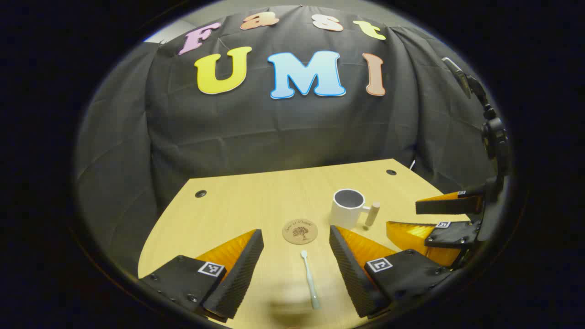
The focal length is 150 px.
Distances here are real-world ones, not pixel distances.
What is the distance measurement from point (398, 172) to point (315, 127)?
52.5cm

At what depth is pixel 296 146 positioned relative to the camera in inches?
30.94

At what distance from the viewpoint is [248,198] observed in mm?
513

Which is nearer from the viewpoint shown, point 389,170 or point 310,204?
point 310,204

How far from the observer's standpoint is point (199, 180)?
2.131 feet

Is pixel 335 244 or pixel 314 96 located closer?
pixel 335 244

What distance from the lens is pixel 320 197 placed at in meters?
0.504

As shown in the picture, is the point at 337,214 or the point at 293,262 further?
the point at 337,214

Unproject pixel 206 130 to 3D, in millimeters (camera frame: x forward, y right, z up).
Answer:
(677, -465, 236)

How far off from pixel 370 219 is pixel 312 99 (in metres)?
0.673

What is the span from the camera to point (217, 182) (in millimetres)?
624

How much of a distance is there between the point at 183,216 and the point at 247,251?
1.635 ft

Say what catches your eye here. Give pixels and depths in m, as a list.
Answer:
- toothbrush (310, 278): 0.227 m

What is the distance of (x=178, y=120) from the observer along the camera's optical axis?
61.4 cm

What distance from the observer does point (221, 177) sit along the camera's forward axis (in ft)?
2.188

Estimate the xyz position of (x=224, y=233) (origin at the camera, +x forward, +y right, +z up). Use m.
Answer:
(0.356, -0.198, -0.213)

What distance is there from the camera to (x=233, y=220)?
406 millimetres

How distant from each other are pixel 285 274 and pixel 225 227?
0.240 metres
